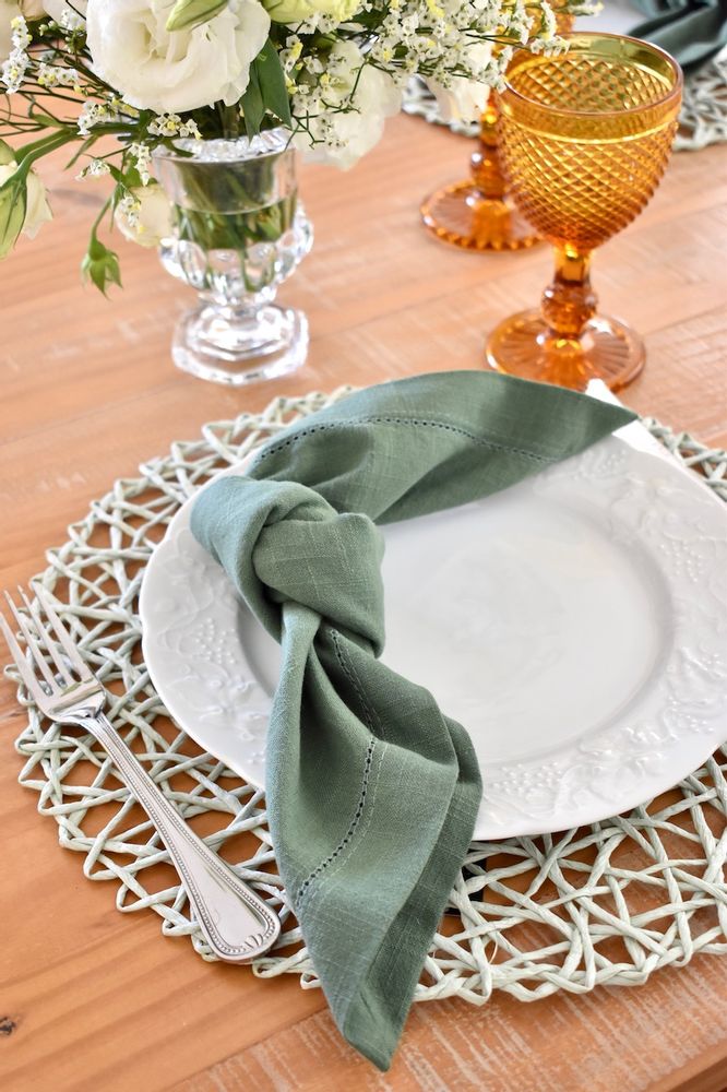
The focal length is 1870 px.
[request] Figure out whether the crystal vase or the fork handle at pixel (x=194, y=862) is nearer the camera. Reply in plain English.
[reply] Checking the fork handle at pixel (x=194, y=862) against the crystal vase, the one with less depth is the fork handle.
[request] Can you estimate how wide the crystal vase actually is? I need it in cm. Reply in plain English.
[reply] The span of the crystal vase from edge to edge is 7.7 cm.
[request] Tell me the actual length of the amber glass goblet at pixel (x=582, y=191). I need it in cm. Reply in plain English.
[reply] Lengthwise, the amber glass goblet at pixel (x=582, y=191) comes in at around 18.0 cm.
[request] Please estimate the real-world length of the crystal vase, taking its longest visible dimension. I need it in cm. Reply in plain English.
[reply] The longest side of the crystal vase is approximately 12.8 cm.
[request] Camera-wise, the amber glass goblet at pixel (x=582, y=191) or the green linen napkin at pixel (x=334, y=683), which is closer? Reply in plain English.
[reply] Looking at the amber glass goblet at pixel (x=582, y=191) and the green linen napkin at pixel (x=334, y=683), the camera sits closer to the green linen napkin.
